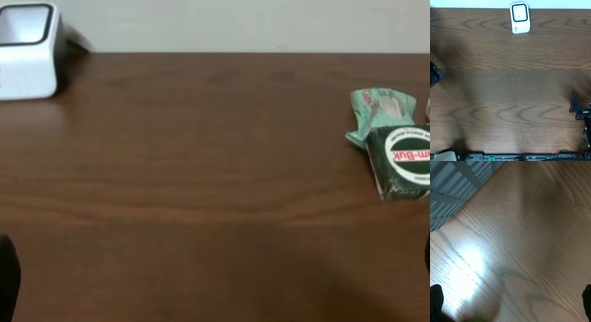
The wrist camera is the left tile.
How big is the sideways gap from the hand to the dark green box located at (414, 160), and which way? Right by 17 centimetres
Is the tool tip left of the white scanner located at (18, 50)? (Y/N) N
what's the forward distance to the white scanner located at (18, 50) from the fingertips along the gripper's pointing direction 38 centimetres
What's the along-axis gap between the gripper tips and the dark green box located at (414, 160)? 22 centimetres
